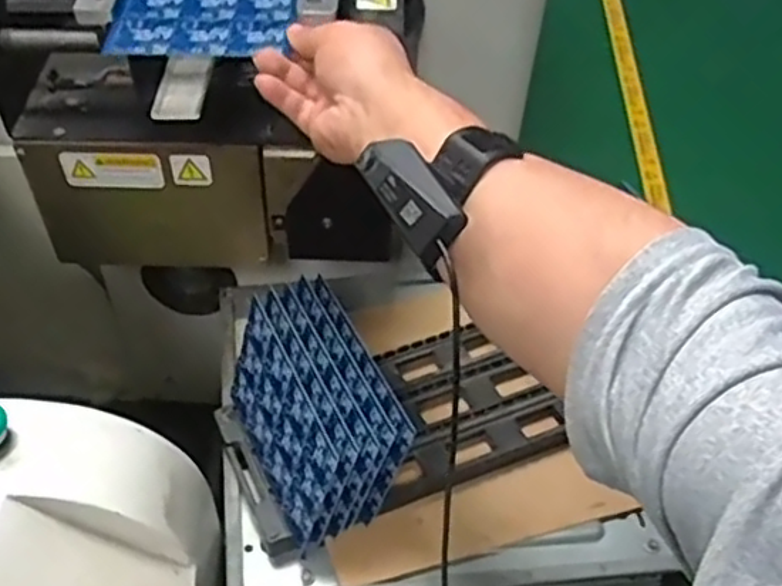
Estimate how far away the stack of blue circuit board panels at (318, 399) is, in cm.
71.5
